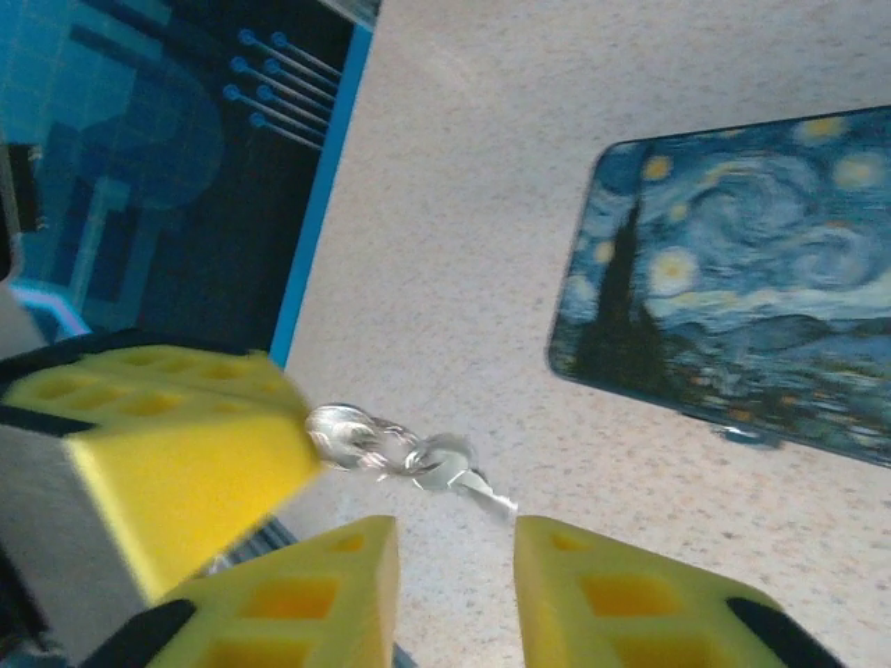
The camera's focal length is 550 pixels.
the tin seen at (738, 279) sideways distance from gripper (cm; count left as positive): -11.9
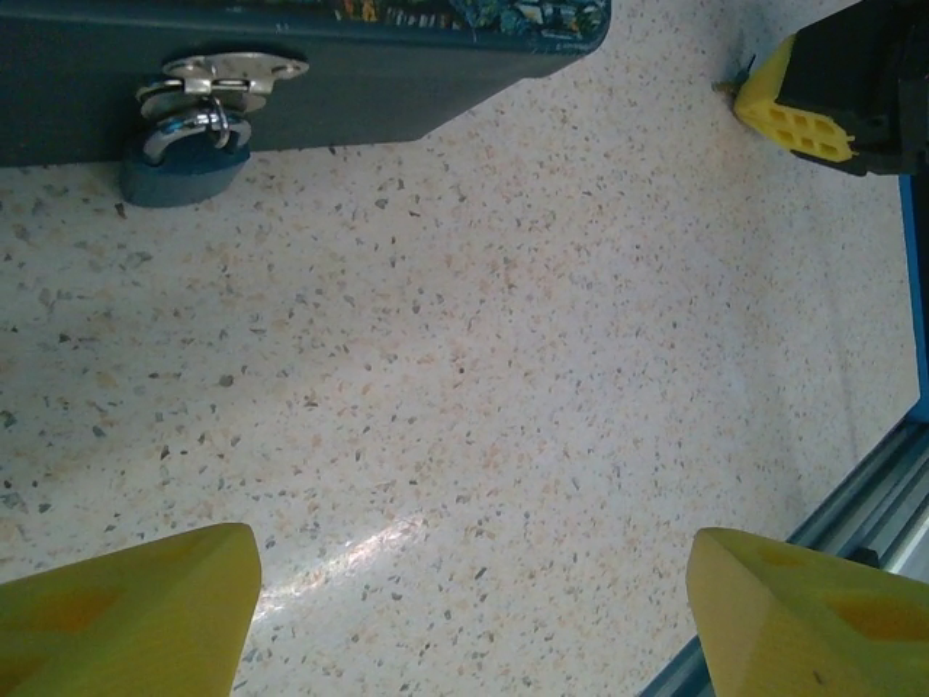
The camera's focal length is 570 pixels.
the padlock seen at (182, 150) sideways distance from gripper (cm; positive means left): 6.2
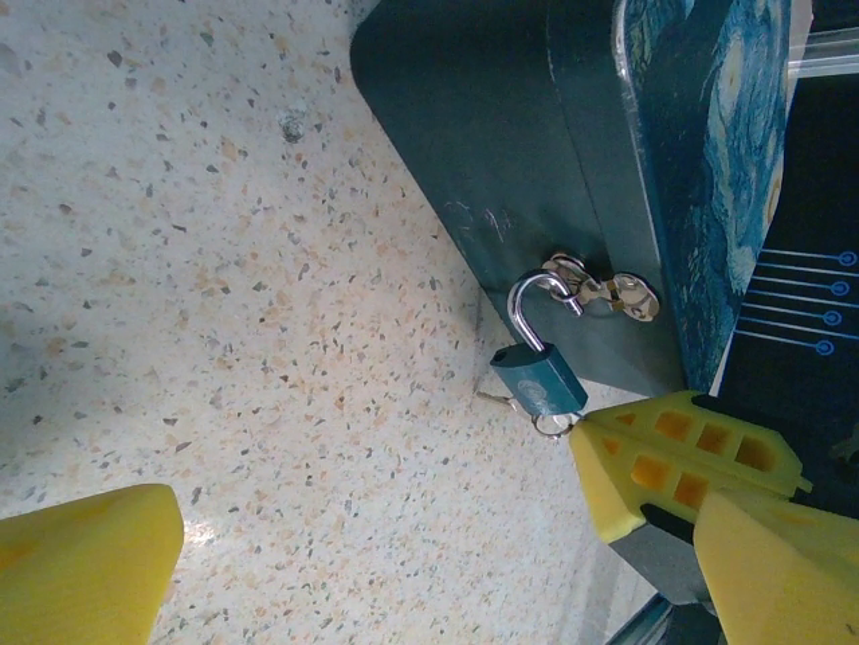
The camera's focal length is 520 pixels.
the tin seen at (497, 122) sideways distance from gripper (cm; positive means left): -1.4
